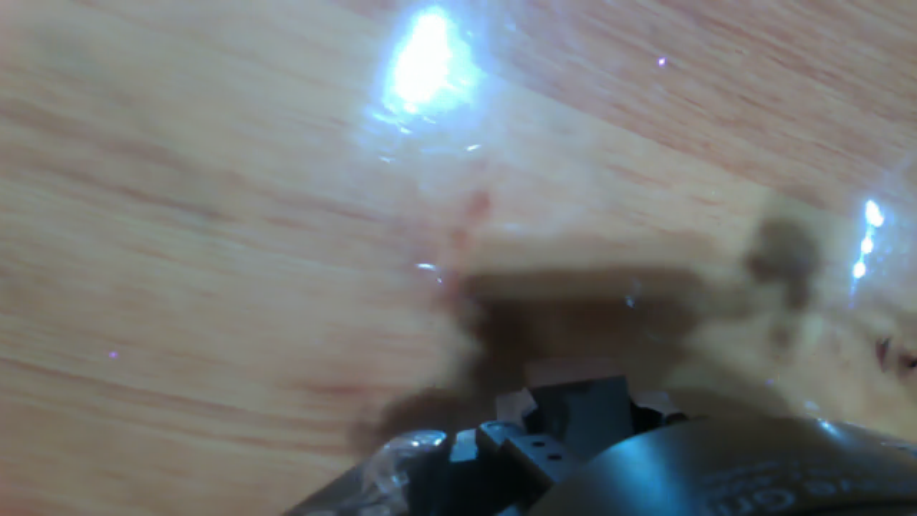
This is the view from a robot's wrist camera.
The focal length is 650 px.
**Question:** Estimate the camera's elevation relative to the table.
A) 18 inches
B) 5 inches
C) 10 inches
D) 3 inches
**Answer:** C

